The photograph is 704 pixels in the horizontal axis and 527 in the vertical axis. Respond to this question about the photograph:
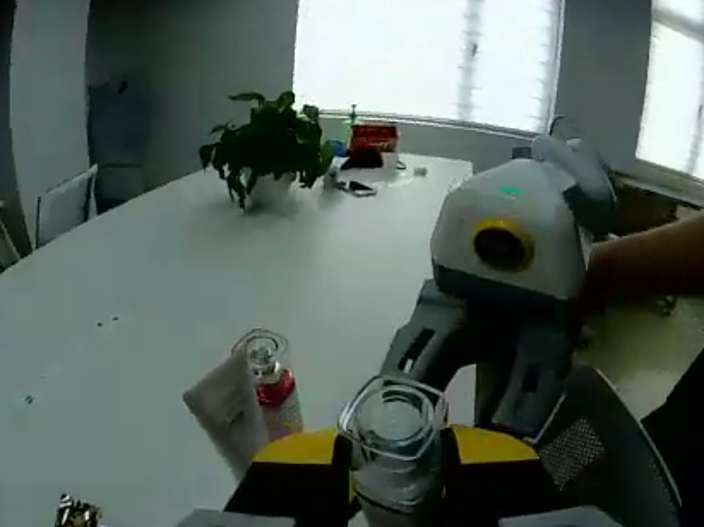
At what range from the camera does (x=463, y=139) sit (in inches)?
86.52

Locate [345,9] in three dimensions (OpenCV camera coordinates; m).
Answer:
(-0.103, -1.736, 2.041)

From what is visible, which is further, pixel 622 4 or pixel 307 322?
pixel 622 4

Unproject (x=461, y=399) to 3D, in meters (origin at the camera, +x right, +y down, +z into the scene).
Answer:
(0.136, 0.175, 0.423)

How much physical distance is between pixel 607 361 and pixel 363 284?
1599 millimetres

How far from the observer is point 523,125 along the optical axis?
2.095 metres

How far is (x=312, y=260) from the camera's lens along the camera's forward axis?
2.481 ft

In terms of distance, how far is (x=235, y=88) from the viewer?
240.7cm

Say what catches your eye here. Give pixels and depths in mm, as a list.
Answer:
- potted plant (266, 141): 914 mm
- tube (221, 406): 218 mm

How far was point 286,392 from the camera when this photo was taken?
282 millimetres

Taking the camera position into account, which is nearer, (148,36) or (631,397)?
(631,397)

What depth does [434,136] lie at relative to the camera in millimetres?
2241

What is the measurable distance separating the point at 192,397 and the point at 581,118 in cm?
253.2

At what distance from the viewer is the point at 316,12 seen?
2.094 meters

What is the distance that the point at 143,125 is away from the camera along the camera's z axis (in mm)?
2699

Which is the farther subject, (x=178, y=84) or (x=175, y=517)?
(x=178, y=84)

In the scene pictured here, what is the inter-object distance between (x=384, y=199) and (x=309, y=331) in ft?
2.287

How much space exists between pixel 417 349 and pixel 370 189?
1.098 metres
